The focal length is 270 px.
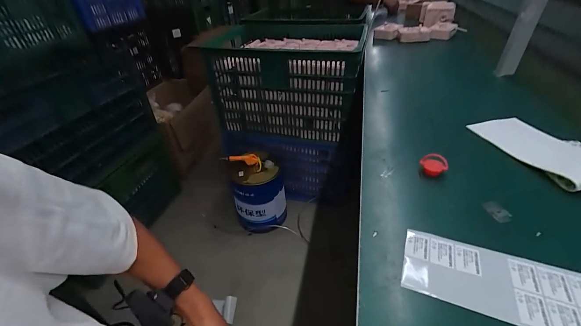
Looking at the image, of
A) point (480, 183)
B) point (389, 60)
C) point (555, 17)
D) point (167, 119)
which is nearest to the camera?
point (480, 183)

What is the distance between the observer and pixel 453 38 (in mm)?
1192

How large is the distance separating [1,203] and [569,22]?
1.136 metres

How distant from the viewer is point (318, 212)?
1.708 meters

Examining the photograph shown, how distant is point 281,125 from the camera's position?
1168mm

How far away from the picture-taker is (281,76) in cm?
105.6

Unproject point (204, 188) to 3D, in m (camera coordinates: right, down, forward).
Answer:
(-0.430, 0.126, 1.341)

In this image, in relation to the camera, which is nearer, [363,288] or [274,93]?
[363,288]

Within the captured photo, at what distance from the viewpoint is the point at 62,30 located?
118.9 centimetres

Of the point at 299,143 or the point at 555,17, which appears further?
the point at 299,143

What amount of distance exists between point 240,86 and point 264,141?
10.58 inches

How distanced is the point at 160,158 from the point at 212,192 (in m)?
0.292

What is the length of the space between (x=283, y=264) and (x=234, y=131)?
24.74 inches

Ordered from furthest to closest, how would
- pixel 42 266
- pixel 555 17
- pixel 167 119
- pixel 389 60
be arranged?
pixel 167 119 → pixel 389 60 → pixel 555 17 → pixel 42 266

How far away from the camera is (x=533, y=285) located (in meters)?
0.320

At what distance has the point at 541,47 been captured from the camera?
2.438ft

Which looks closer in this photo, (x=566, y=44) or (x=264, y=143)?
(x=566, y=44)

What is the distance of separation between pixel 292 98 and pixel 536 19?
75.7 centimetres

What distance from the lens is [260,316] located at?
0.964 m

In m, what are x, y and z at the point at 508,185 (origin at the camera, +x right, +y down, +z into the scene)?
(0.404, 0.042, 0.498)

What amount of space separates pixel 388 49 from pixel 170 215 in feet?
4.153

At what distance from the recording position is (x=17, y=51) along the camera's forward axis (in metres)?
1.022

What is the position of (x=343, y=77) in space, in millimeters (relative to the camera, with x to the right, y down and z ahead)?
(195, -314, 989)
